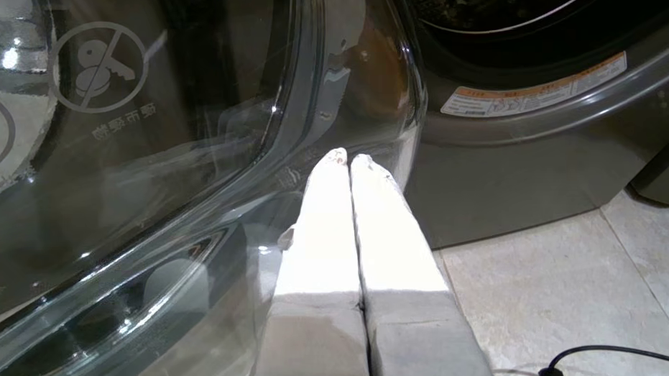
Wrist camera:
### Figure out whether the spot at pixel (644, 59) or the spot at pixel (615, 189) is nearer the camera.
The spot at pixel (644, 59).

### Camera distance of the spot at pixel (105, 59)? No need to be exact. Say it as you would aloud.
Thirty-eight centimetres.

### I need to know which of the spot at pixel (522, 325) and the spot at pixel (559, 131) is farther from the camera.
The spot at pixel (522, 325).

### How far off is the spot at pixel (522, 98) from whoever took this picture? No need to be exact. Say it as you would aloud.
Sixty centimetres.

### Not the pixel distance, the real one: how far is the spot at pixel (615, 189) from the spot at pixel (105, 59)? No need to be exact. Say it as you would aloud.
Eighty-three centimetres.

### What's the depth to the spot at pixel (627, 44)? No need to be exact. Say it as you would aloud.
Sixty centimetres.

